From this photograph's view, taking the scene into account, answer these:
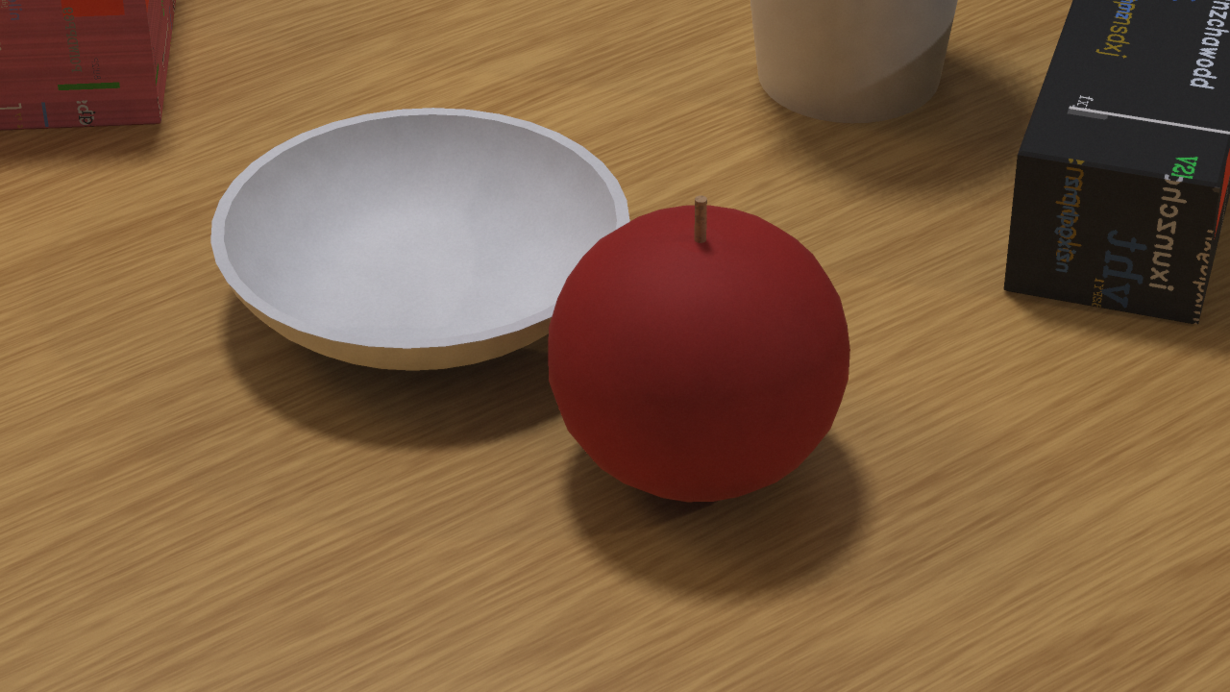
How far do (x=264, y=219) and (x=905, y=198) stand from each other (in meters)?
0.16

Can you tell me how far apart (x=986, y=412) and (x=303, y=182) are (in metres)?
0.17

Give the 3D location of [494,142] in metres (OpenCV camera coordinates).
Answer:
(-0.030, -0.050, 0.666)

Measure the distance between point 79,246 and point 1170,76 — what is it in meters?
0.27

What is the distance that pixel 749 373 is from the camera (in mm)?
548

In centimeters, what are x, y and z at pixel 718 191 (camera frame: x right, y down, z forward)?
(2.6, -3.9, 67.9)

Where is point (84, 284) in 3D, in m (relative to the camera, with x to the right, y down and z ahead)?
(-0.127, -0.015, 0.649)

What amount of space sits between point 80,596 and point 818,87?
0.24m

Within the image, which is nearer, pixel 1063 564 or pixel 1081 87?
pixel 1063 564

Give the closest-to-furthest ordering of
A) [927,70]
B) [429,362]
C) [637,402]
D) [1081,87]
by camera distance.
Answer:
[637,402]
[429,362]
[1081,87]
[927,70]

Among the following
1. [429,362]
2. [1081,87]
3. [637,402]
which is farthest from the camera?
[1081,87]

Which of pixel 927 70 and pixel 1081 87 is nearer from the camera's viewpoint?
pixel 1081 87

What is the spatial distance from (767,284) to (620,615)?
0.07m

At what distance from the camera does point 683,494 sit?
0.57 metres

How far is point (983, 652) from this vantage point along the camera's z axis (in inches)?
21.58

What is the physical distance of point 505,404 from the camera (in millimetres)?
612

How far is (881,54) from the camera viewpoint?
0.69 m

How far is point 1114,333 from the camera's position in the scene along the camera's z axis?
632mm

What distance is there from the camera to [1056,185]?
623 millimetres

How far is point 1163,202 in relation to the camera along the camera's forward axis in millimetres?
617

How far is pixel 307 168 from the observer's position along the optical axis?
0.66 metres

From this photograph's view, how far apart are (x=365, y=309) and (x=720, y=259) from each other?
112mm

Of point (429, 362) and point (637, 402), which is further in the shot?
point (429, 362)
